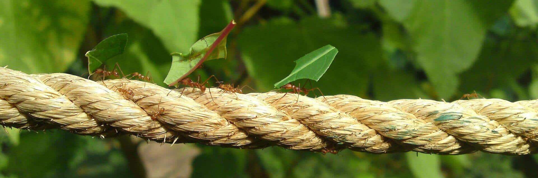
physical length of the green leaf fragment at pixel column 195, row 56:
0.024 m.
